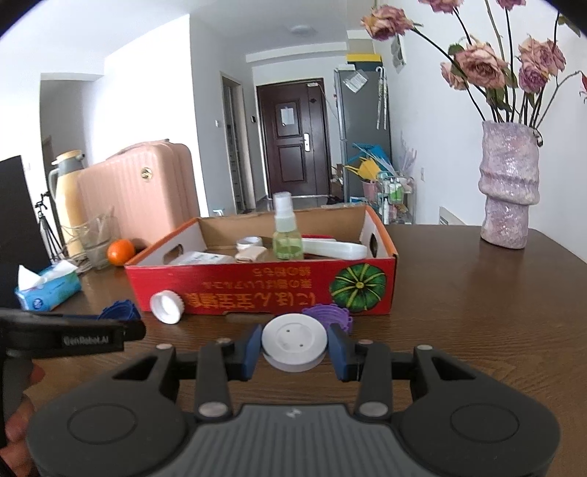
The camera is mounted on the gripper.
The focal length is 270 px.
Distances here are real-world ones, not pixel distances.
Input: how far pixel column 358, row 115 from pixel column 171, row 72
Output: Approx. 214.7cm
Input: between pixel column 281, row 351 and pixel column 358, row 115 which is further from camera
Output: Pixel column 358, row 115
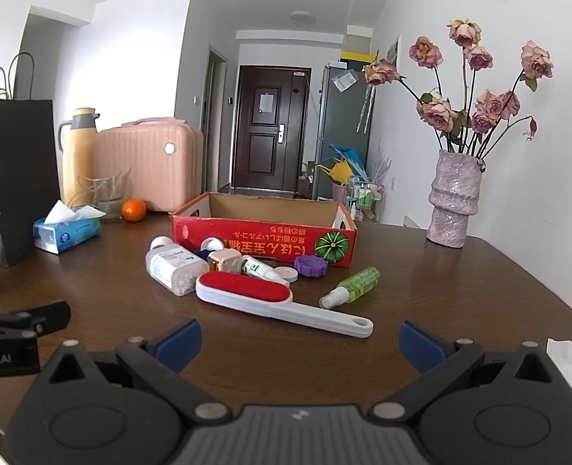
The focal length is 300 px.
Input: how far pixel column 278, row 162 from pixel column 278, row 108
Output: Approx. 93.1cm
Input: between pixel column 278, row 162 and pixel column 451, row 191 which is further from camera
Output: Pixel column 278, row 162
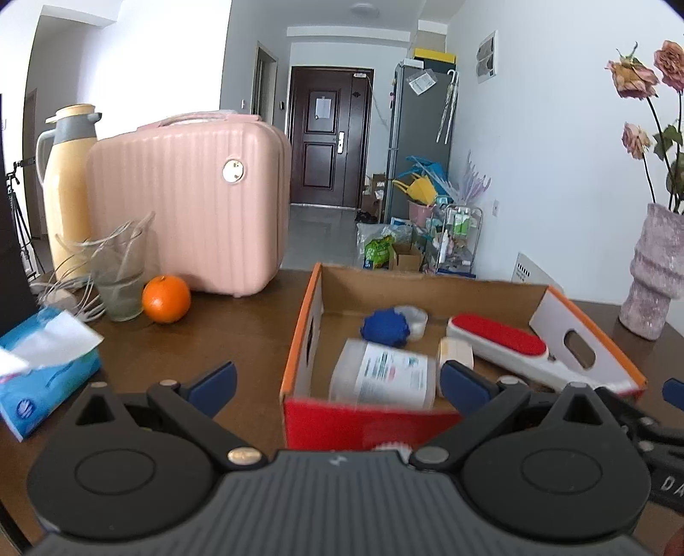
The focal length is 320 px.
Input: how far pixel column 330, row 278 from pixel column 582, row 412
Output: Approx. 34.1cm
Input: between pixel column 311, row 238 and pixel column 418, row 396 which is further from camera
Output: Pixel column 311, row 238
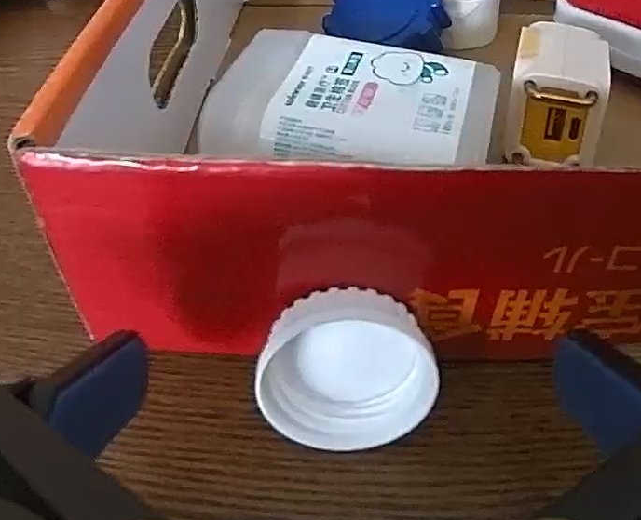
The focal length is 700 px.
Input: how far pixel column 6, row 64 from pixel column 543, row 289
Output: Approx. 29.1cm
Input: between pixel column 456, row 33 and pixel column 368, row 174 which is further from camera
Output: Pixel column 456, row 33
